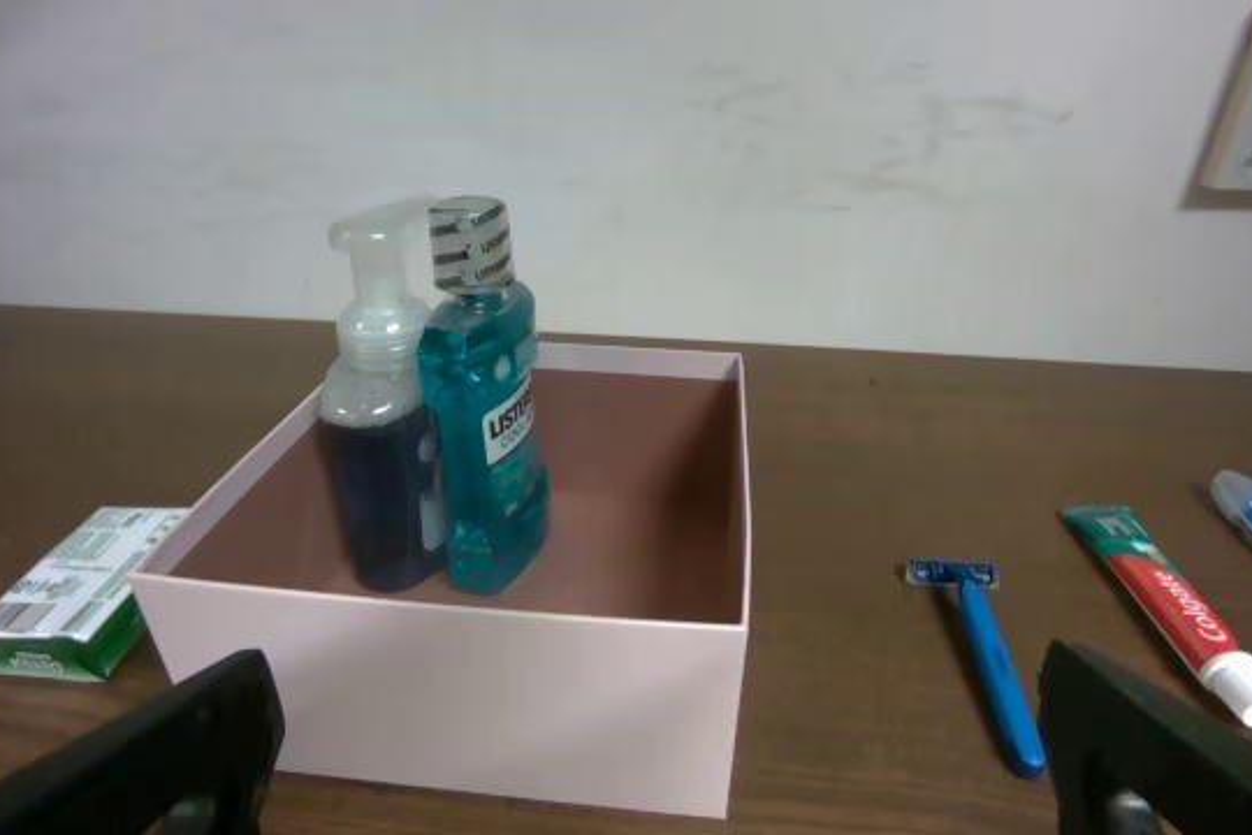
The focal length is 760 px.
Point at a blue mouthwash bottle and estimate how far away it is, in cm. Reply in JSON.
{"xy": [478, 344], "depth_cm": 30.0}
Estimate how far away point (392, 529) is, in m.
0.340
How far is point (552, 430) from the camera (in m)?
0.410
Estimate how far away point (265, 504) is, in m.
0.298
